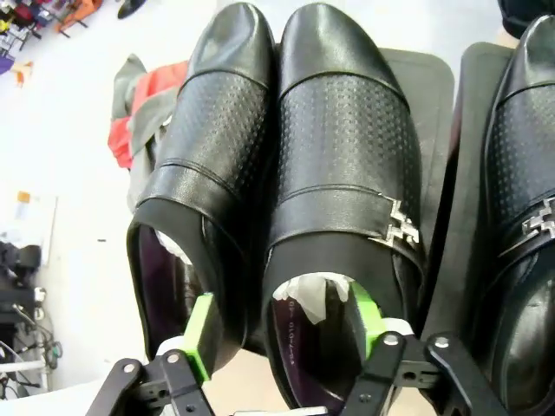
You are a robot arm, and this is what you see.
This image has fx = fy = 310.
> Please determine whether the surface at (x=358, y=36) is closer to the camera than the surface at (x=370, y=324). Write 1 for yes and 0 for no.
0
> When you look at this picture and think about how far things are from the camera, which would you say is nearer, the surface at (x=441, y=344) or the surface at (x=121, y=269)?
The surface at (x=441, y=344).
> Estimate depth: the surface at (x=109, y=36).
~2028 millimeters.
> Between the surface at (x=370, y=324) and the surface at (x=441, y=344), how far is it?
~27 millimeters.
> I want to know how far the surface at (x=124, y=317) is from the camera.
~1493 millimeters.
